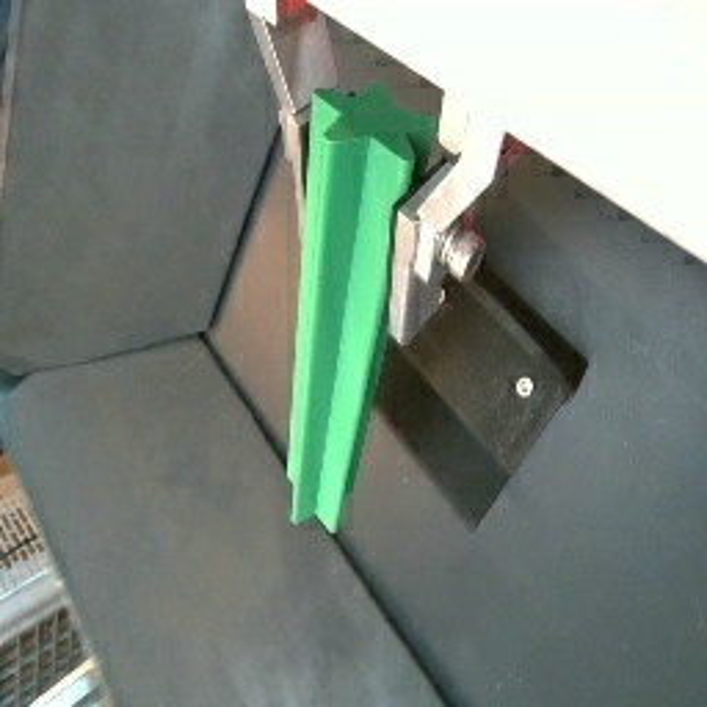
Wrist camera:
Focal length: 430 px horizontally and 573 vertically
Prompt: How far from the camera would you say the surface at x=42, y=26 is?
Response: 34.0 centimeters

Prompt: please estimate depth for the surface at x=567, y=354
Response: 26.0 centimeters

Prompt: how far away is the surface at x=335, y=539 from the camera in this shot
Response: 40.1 centimeters

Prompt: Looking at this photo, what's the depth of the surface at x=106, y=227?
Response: 41.1 centimeters

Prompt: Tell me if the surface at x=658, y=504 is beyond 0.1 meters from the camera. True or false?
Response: True

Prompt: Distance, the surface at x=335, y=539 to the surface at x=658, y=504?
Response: 25.2 centimeters

